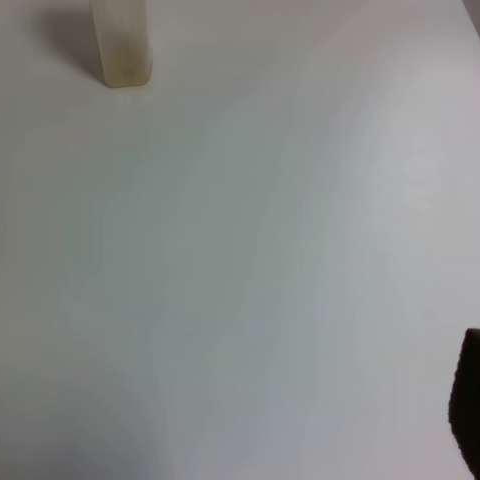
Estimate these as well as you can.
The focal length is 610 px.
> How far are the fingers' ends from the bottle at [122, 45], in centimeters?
34.9 centimeters
